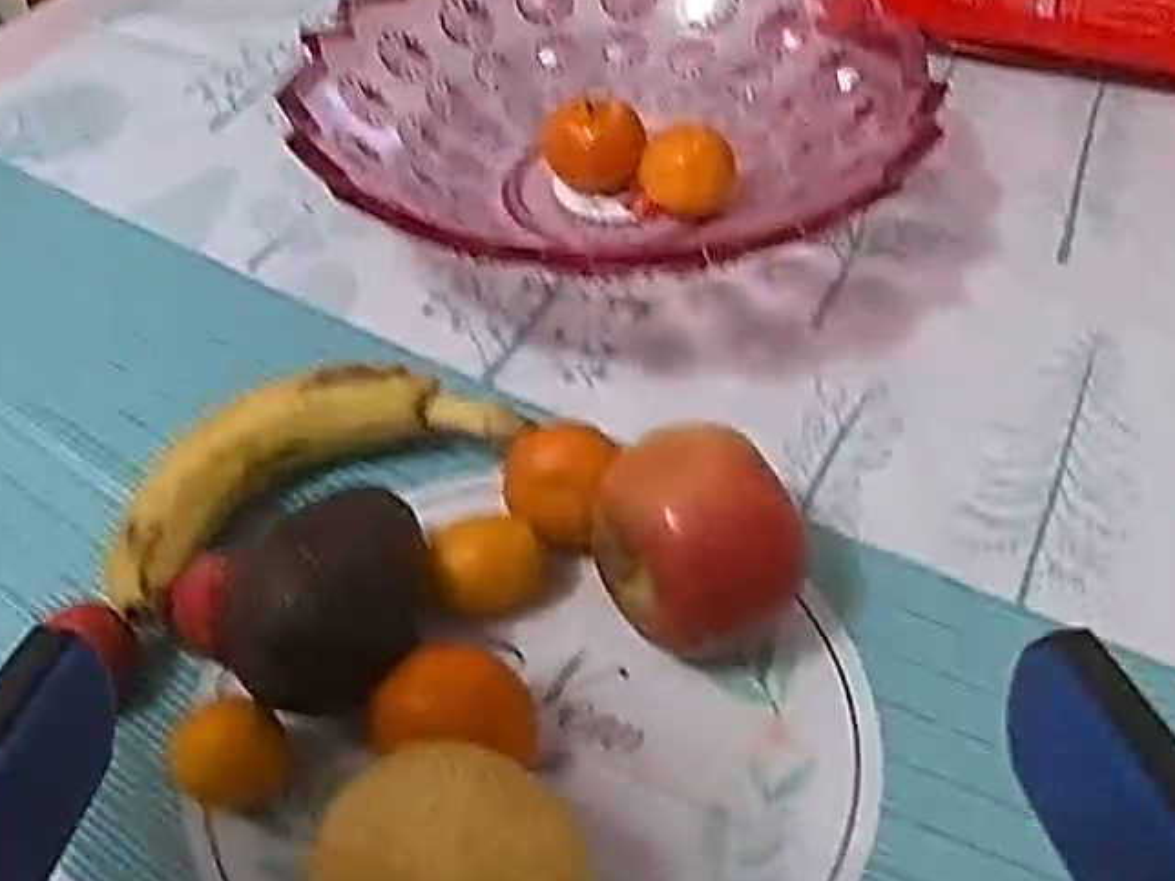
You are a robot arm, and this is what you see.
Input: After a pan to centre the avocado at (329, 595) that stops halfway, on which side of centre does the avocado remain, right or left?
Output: Left.
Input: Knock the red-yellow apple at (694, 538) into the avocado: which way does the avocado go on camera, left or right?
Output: Left.
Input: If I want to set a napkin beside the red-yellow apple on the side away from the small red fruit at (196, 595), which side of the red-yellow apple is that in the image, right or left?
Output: Right.
